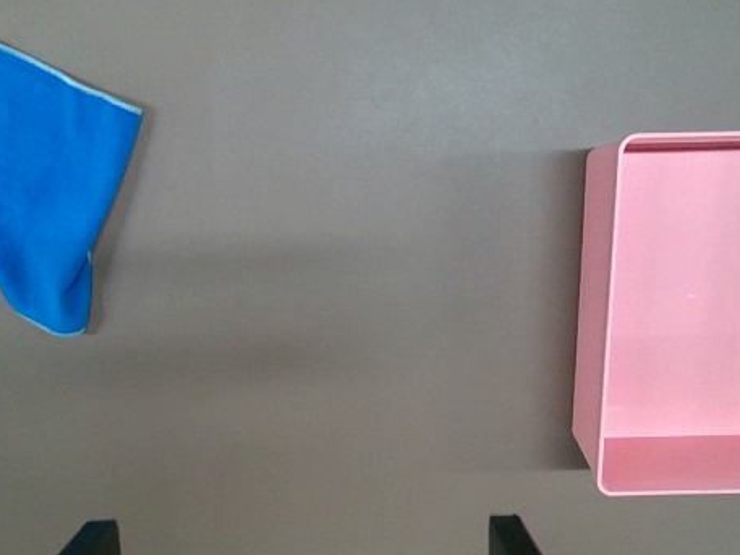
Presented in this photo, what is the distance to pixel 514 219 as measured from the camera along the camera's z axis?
0.624 metres

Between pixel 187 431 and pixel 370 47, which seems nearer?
pixel 370 47

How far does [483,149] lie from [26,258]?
46.4 cm

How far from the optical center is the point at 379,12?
1.926 feet

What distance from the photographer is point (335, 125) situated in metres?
0.605

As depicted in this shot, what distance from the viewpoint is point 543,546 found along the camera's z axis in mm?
690

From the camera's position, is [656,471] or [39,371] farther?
[39,371]

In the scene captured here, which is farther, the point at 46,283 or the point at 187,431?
the point at 187,431

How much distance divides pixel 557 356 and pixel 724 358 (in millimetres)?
171

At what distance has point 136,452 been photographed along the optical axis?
0.665 meters

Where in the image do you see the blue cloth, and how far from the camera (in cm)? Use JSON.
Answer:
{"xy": [39, 199], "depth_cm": 61.3}

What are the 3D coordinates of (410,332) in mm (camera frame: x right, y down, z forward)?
(41, 57, 643)

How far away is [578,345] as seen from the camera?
2.091 feet

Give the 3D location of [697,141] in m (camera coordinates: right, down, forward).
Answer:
(0.285, -0.118, 0.558)

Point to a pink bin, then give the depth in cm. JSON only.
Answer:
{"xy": [588, 313], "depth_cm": 60.4}

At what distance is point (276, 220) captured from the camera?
0.621 meters

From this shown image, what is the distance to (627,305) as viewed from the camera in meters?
0.638

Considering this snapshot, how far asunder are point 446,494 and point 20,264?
50.4 centimetres

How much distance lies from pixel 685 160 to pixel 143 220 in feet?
1.746
